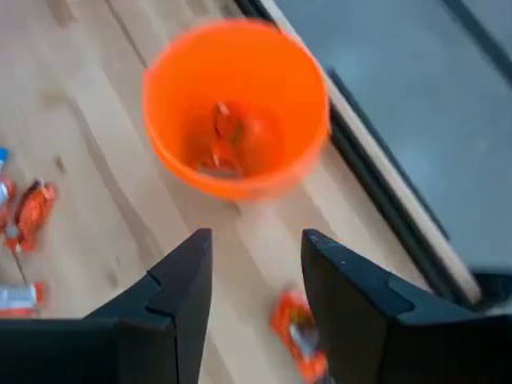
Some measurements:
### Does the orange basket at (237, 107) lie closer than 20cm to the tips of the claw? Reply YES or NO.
NO.

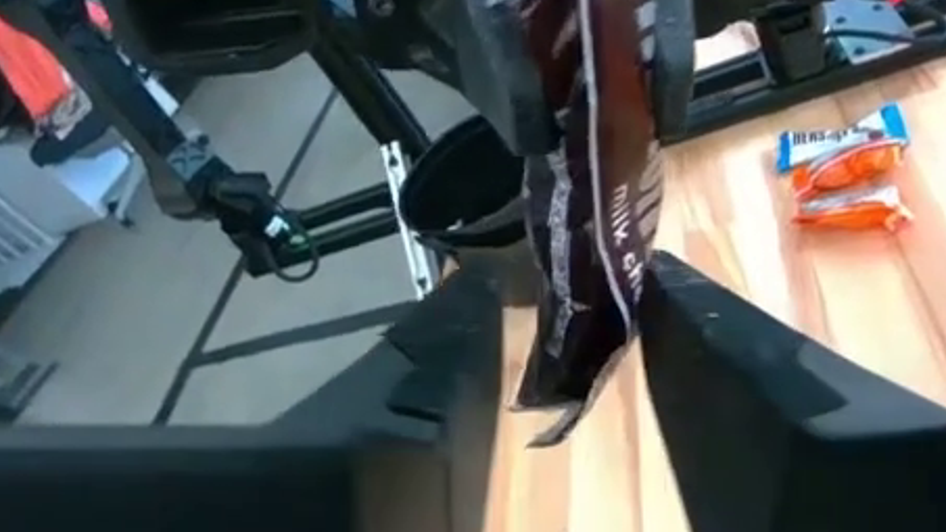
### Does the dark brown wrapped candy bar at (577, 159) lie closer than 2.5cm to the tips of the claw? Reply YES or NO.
NO.

